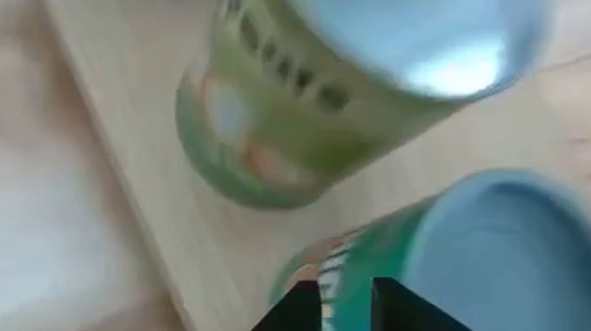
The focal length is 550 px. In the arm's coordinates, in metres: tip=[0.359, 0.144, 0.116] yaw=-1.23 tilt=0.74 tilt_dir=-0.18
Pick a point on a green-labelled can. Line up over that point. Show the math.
Green-labelled can: at (490, 288)
Where the gripper would land: (227, 326)
Error right in the image ~ 0.041 m
Error up in the image ~ 0.006 m
Image right, in the arm's axes = (cos(yaw), sin(yaw)) = (cos(-1.23), sin(-1.23)) = (0.334, -0.942)
Image up, in the arm's axes = (-sin(yaw), cos(yaw)) = (0.942, 0.334)
Move = error right * image right + error up * image up = 0.041 * (0.334, -0.942) + 0.006 * (0.942, 0.334) = (0.019, -0.037) m
New position = tip + move = (0.359, 0.144) + (0.019, -0.037) = (0.378, 0.107) m
Distance to move = sqrt(0.019**2 + (-0.037)**2) = 0.042 m
Lined up before the move (within 0.02 m)? 0.042 >= 0.02, so no
